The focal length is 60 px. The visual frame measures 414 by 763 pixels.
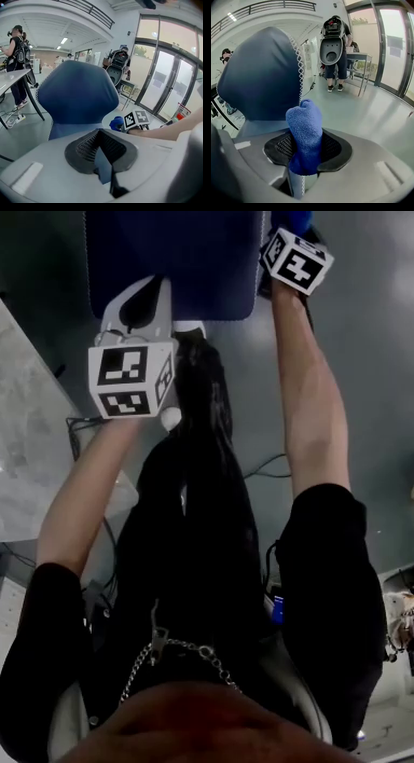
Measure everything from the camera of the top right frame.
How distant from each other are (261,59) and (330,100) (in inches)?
41.47

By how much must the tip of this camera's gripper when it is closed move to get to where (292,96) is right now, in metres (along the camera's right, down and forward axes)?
(-0.054, -0.066, 0.084)

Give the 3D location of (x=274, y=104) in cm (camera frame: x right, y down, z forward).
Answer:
(-14.1, 1.0, 20.1)

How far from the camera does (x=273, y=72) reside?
13.8 centimetres

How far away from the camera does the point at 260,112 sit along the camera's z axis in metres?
0.218

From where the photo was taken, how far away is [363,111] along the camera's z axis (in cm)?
77.4

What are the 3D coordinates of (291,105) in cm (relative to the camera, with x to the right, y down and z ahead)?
(-7.9, 1.4, 21.5)

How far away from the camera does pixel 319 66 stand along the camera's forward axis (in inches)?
88.71

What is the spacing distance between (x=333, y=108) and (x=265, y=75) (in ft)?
2.974

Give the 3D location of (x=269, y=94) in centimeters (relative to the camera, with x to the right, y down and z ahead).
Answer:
(-14.6, -2.3, 17.6)

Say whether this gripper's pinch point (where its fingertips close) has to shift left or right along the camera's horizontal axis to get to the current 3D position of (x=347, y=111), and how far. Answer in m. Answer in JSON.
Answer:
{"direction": "right", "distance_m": 0.527}

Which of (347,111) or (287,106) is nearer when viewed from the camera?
(287,106)

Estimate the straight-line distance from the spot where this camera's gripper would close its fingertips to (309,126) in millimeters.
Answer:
50

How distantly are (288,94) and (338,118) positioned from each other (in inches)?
29.29

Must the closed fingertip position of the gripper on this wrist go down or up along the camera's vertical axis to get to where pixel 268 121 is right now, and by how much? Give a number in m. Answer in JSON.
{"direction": "down", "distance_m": 0.048}

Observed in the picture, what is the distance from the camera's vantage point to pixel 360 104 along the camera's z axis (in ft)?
2.930

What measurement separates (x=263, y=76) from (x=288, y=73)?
89 mm

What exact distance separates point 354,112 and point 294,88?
3.058 feet

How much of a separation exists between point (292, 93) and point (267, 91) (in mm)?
91

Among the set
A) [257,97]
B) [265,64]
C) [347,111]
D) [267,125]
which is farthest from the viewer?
[347,111]

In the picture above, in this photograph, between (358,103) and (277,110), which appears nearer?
(277,110)

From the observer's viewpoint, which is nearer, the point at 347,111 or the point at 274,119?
the point at 274,119

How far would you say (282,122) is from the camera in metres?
0.248

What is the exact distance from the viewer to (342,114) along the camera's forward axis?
0.782 m

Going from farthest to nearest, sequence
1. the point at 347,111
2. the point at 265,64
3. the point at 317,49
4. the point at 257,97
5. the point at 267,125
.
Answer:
1. the point at 317,49
2. the point at 347,111
3. the point at 267,125
4. the point at 257,97
5. the point at 265,64

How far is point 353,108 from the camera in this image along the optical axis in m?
0.847

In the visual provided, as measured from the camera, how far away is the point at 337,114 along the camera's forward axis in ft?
2.605
